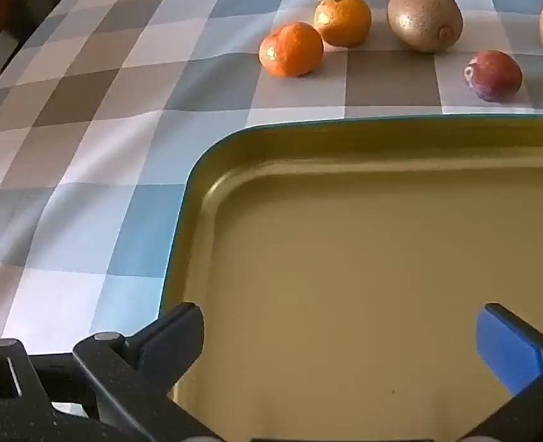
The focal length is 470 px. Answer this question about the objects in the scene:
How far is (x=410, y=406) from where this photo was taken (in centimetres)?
18.7

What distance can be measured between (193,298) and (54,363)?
0.452 feet

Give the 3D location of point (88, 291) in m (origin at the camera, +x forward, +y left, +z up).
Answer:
(0.252, 0.104, -0.040)

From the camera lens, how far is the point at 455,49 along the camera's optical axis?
319mm

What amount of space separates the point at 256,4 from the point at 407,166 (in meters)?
0.238

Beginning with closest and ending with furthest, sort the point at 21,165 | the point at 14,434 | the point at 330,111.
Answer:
1. the point at 14,434
2. the point at 330,111
3. the point at 21,165

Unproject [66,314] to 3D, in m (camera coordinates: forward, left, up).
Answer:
(0.246, 0.117, -0.052)

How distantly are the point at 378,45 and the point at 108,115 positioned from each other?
0.211 metres

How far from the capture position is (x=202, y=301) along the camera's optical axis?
0.758 ft

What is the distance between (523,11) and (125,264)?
1.218 ft

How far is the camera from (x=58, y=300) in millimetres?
252

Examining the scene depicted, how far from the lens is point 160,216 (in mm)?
273

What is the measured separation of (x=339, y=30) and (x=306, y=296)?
20.0 centimetres

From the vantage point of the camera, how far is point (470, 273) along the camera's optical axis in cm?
21.6

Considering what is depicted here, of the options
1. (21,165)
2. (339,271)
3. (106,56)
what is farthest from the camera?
(106,56)

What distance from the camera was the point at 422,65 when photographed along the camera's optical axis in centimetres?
31.3

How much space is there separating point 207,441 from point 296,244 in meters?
0.181

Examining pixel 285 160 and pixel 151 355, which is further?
pixel 285 160

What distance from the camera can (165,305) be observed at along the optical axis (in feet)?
0.656

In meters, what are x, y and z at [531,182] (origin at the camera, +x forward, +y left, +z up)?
(0.236, -0.145, 0.021)

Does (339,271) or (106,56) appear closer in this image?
(339,271)

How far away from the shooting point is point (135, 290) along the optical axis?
247mm

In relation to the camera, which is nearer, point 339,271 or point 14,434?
point 14,434
